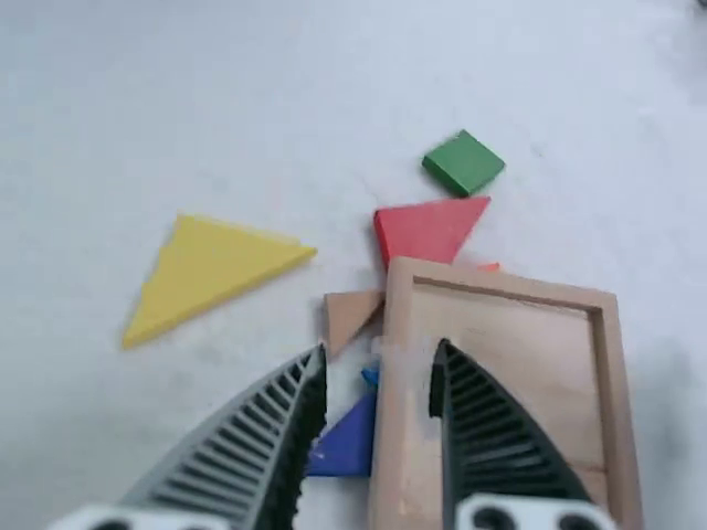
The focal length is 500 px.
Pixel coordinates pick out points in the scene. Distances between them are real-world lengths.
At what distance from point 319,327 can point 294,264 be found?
0.031m

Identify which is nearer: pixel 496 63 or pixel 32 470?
pixel 32 470

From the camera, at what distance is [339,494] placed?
0.645 ft

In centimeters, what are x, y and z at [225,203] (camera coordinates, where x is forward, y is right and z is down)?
(23.7, -5.5, -2.6)

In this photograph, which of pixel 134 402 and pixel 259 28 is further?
pixel 259 28

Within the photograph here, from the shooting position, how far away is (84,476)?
7.45 inches

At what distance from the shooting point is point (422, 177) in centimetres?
25.3

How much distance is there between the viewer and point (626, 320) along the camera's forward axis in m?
0.238

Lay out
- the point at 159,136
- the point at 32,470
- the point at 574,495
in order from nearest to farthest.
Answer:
the point at 574,495 < the point at 32,470 < the point at 159,136

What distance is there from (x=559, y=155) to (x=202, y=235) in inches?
7.39

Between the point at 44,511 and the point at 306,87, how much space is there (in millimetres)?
222

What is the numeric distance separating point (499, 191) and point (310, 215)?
0.318 ft

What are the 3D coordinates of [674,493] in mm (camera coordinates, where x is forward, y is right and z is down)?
(214, 142, 100)

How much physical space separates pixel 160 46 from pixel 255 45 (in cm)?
5.0

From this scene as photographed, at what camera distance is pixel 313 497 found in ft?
0.640

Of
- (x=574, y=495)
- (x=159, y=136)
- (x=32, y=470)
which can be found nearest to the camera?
(x=574, y=495)

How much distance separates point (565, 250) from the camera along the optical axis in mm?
246

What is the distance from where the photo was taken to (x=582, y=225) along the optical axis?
25.3cm

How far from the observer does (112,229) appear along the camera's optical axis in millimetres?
226

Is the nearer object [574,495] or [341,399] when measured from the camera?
[574,495]

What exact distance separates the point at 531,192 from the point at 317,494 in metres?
0.174

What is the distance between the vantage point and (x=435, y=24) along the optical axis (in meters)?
0.296

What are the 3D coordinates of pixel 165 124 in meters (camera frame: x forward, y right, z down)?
(0.251, -0.088, -0.067)
